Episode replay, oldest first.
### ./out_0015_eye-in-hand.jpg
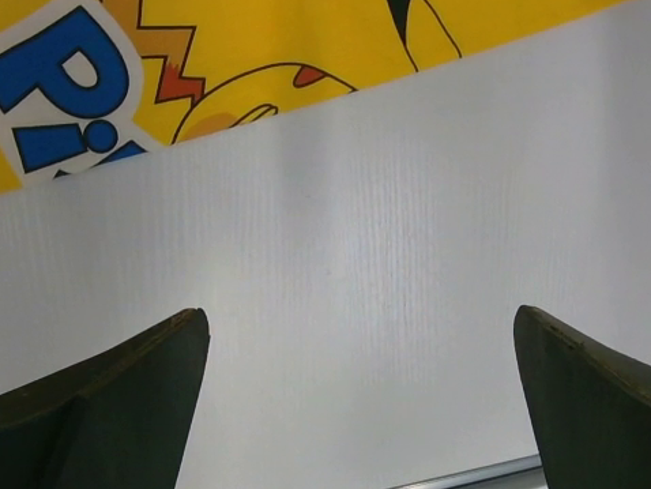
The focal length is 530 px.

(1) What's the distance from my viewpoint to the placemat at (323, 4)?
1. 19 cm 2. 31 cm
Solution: 2. 31 cm
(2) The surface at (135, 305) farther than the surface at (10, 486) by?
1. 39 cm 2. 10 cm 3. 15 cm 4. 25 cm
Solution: 4. 25 cm
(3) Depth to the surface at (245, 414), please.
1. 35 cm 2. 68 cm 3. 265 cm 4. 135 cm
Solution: 1. 35 cm
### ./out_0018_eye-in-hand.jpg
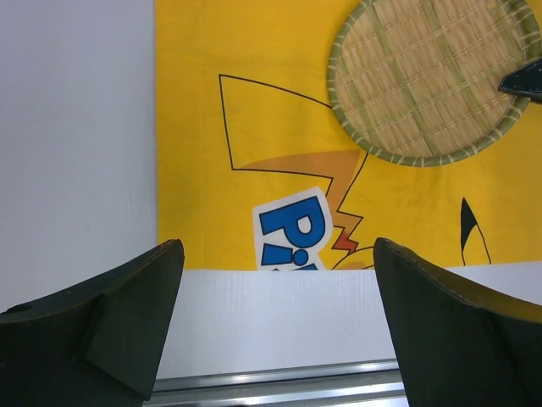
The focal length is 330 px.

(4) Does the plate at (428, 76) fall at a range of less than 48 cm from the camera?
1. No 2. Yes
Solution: 2. Yes
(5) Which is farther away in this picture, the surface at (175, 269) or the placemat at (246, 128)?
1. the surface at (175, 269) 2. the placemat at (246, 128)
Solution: 2. the placemat at (246, 128)
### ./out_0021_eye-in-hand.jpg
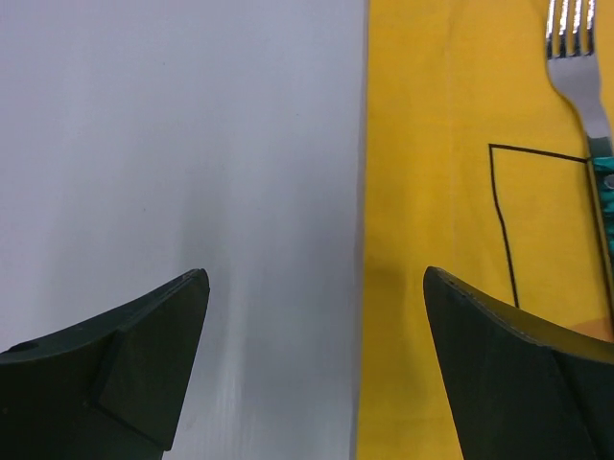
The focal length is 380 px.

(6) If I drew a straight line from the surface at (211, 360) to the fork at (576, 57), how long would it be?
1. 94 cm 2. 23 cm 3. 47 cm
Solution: 2. 23 cm
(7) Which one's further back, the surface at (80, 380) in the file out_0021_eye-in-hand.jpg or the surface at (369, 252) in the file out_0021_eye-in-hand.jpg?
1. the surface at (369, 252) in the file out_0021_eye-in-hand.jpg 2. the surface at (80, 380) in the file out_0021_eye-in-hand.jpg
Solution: 1. the surface at (369, 252) in the file out_0021_eye-in-hand.jpg
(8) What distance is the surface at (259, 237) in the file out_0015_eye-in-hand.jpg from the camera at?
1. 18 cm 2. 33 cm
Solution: 2. 33 cm
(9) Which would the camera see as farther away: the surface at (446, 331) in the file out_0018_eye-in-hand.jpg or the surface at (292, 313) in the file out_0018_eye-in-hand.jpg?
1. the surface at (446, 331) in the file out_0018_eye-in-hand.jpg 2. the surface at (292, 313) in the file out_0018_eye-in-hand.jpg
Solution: 2. the surface at (292, 313) in the file out_0018_eye-in-hand.jpg
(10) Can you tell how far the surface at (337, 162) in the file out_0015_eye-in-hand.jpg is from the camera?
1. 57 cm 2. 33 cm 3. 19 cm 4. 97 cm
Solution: 2. 33 cm
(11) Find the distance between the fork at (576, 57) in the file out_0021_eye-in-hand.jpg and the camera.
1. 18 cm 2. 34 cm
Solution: 1. 18 cm
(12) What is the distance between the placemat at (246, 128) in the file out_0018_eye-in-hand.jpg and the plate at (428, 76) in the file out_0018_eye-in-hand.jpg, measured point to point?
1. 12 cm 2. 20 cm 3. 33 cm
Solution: 2. 20 cm
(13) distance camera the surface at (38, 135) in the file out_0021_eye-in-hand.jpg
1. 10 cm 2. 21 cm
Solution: 2. 21 cm
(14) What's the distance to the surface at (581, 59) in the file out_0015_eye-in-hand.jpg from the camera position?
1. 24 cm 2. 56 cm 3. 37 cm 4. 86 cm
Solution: 3. 37 cm
